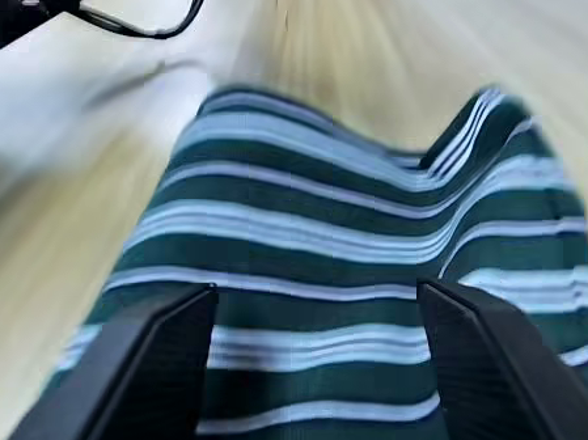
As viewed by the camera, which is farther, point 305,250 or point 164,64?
point 164,64

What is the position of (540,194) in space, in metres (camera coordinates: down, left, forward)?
(-0.010, -0.093, 0.143)

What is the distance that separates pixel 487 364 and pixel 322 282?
0.082 metres

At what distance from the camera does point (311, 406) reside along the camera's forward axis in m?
0.108

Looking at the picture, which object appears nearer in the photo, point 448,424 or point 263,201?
point 448,424

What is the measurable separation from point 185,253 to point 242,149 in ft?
0.162

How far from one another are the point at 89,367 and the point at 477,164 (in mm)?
158

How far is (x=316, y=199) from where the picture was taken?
161mm

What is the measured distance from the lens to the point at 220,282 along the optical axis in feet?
0.427

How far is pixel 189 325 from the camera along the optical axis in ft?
0.283

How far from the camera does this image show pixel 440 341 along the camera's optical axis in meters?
0.084

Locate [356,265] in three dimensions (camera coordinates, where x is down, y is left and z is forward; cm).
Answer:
(1.7, -2.4, 14.8)

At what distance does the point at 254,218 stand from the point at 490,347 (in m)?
0.099

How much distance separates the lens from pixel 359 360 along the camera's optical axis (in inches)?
4.63

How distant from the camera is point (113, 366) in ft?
0.209

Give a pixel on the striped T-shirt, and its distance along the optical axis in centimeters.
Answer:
(359, 207), 16.5 centimeters

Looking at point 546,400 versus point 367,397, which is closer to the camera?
point 546,400

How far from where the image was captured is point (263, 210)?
0.149 meters
